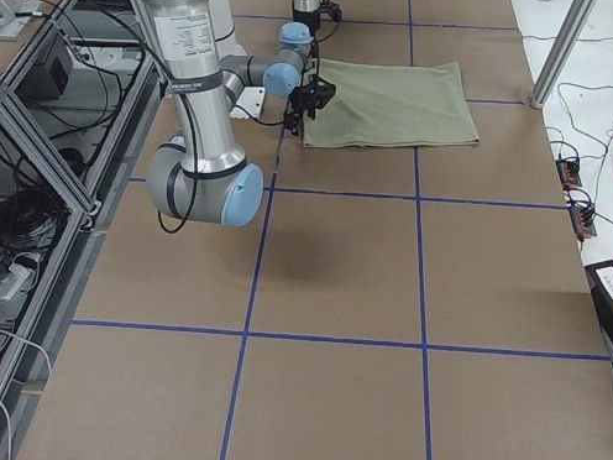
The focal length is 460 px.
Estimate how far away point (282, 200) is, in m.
1.226
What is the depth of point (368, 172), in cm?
128.5
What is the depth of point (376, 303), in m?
1.058
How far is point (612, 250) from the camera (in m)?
1.261
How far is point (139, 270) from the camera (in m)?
1.109
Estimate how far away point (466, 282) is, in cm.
109.2
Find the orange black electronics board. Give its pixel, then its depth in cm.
(582, 214), 127.9 cm
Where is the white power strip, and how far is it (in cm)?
(16, 275), 184.8 cm
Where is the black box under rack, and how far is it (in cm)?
(46, 79), 242.1 cm
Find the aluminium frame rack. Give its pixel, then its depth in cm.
(27, 197), 206.3 cm
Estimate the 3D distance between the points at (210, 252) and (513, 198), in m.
0.811
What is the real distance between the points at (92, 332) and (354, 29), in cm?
130.0
